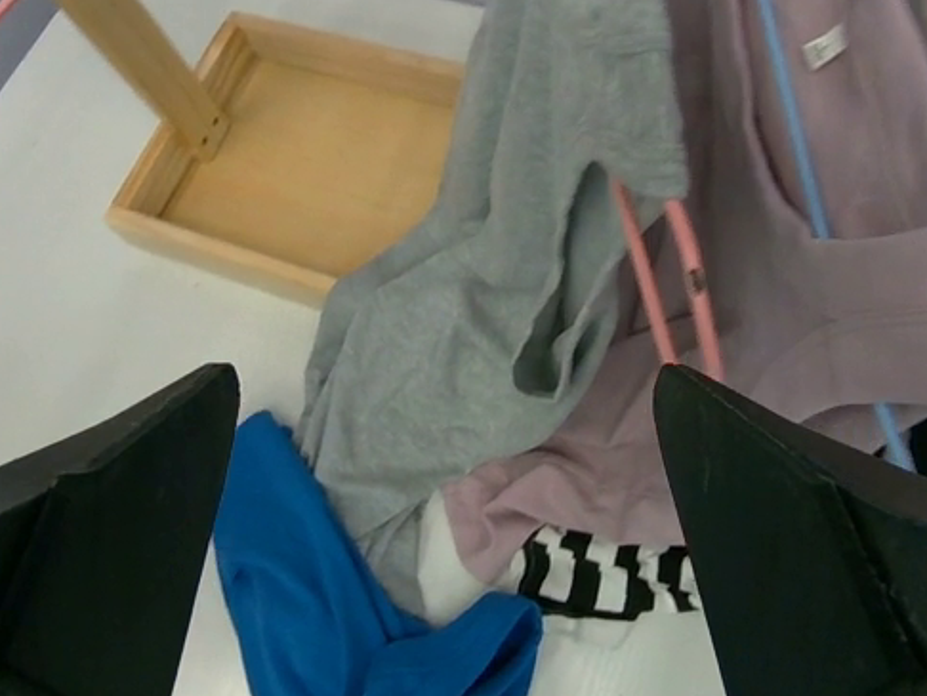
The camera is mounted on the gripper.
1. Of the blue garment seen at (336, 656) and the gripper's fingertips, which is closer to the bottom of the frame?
the blue garment seen at (336, 656)
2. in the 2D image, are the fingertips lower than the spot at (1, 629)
no
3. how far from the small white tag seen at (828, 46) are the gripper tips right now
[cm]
20.4
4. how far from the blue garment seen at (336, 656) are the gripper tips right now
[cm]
39.5
